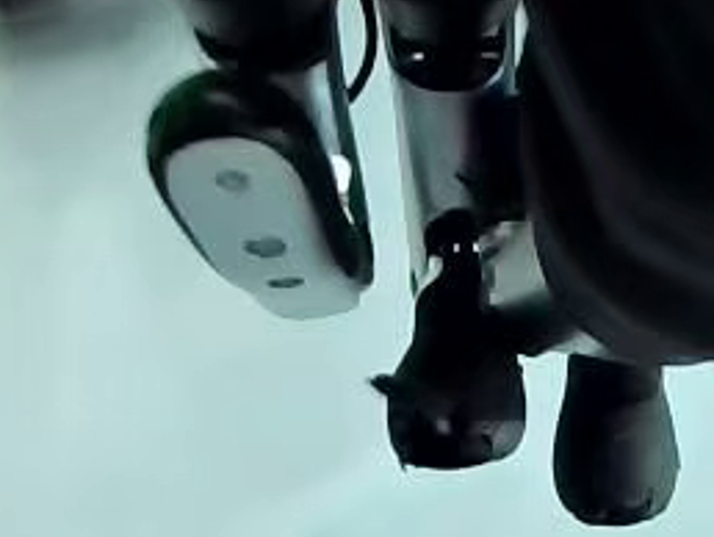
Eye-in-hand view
Q1. So how far is the spot at (452, 386) from the spot at (665, 322) (centimeters)?
A1. 5.9 centimeters

Q2. How far does the camera sit from the spot at (665, 322) (centimeters)?
A2. 6.9 centimeters

Q3. Work out how far the spot at (430, 9) is from the spot at (416, 253). Use centimeters.
A3. 4.1 centimeters

Q4. Hey, which is nearer the camera, the spot at (615, 366) or the spot at (610, 269)?
A4. the spot at (610, 269)

Q5. Camera distance of the spot at (416, 253) (centimeters)?
A5. 13.7 centimeters

